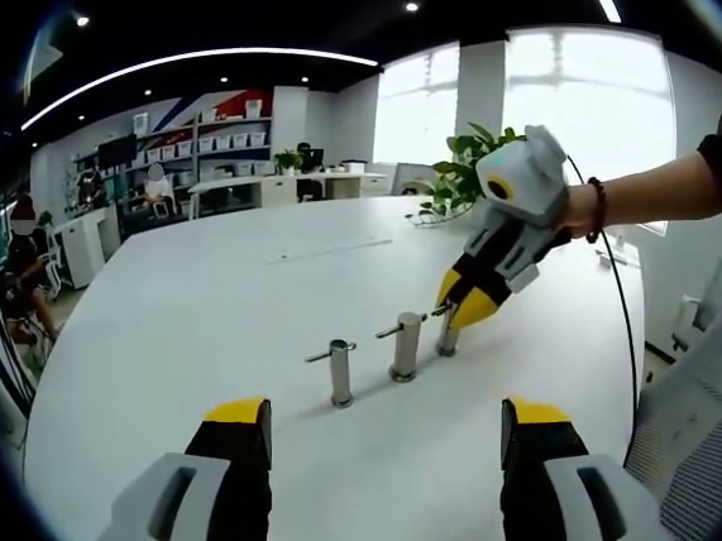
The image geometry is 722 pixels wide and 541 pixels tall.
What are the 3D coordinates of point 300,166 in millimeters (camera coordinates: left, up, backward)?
(824, 1398, -3337)

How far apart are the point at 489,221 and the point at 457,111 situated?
10.416 feet

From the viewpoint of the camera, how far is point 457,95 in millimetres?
2565

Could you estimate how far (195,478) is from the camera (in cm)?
4.2

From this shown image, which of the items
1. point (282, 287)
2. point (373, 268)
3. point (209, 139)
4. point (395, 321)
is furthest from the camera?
point (209, 139)

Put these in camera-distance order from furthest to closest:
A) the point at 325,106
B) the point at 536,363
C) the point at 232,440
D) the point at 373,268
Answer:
the point at 325,106 → the point at 373,268 → the point at 536,363 → the point at 232,440

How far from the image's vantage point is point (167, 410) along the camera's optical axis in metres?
0.172

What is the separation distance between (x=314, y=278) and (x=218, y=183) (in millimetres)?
3219

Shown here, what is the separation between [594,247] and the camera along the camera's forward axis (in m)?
0.809

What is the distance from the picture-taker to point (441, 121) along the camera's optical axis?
10.013ft

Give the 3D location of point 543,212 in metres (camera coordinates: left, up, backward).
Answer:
(-0.149, 0.050, -0.181)

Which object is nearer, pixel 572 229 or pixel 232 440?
pixel 232 440

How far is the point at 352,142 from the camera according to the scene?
4972mm

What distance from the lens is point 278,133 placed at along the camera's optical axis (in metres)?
4.856

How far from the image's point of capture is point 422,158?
136.97 inches

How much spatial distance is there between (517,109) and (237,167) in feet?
15.002

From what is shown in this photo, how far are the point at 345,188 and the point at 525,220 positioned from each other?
140.03 inches

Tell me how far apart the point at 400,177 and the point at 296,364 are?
219.5 centimetres

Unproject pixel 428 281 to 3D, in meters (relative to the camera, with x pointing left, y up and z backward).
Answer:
(-0.112, -0.017, -0.437)

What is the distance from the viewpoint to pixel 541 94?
1764 millimetres

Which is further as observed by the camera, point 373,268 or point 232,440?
point 373,268

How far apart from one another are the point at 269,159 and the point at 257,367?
5.378 metres

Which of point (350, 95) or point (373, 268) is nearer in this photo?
point (373, 268)
